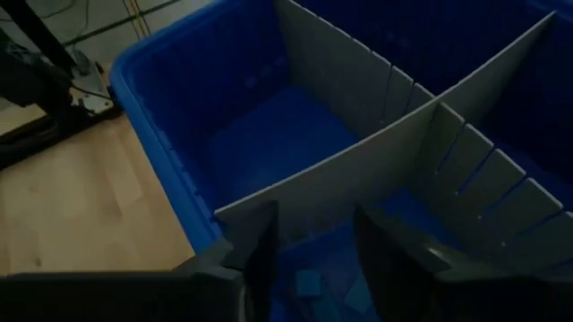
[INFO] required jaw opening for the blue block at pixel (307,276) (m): 0.030
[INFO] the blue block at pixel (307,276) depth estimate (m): 0.374
